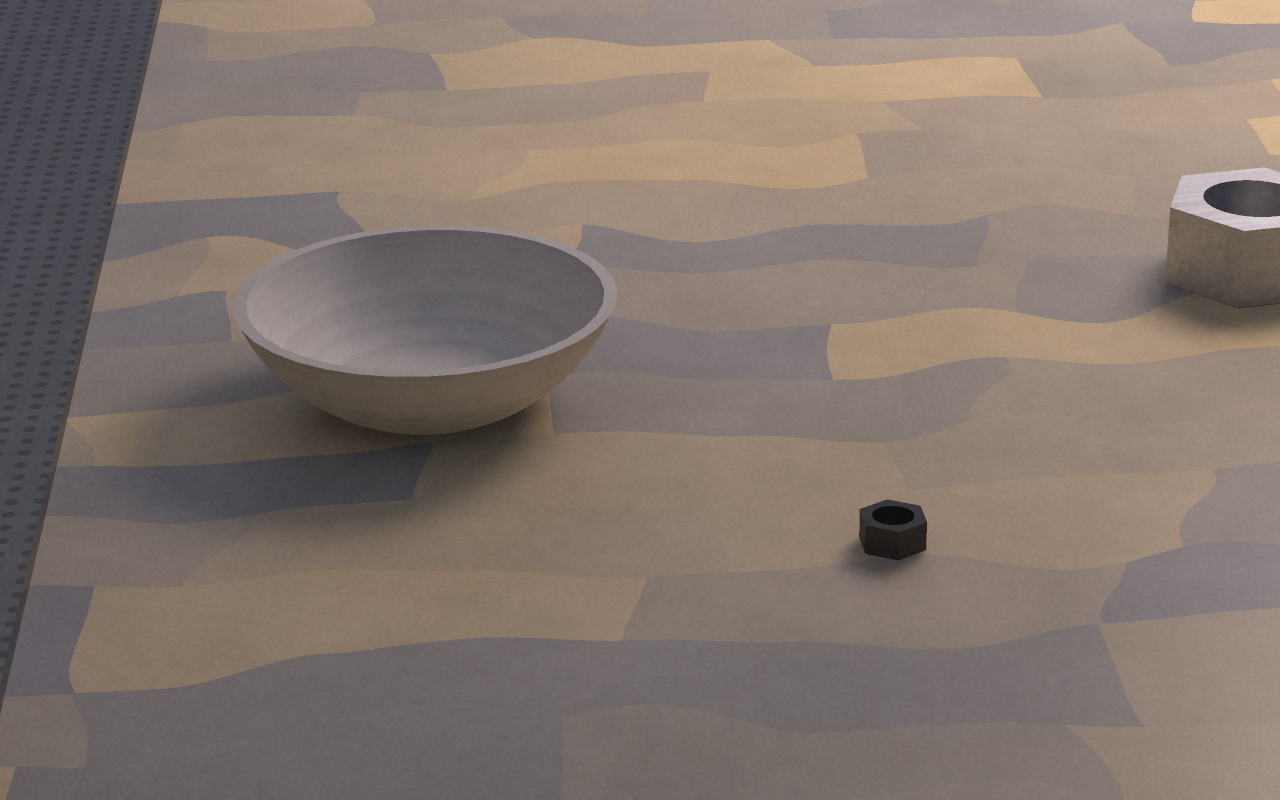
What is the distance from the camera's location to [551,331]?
2.345 feet

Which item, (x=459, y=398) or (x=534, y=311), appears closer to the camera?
(x=459, y=398)

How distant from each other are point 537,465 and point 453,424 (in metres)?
0.021

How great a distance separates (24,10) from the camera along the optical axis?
361.3cm

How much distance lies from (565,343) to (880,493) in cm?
7.6

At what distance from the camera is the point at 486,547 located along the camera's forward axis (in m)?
0.639

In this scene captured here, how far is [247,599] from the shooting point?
0.620m

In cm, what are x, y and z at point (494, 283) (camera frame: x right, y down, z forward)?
(-3.5, -2.8, 72.9)

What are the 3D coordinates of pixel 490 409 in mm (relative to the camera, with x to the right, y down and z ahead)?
(-33, 2, 673)

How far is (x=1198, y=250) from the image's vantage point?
0.750m

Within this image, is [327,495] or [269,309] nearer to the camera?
[327,495]

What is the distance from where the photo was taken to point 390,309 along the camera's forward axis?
72.8cm

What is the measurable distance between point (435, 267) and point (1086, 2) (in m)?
0.316

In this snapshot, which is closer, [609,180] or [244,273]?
[244,273]

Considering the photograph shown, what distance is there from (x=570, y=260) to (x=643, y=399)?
39 millimetres

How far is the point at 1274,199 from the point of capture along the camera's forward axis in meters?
0.768

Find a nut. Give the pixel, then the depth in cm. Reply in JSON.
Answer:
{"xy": [893, 529], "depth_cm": 63.0}

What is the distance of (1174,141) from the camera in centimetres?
85.3
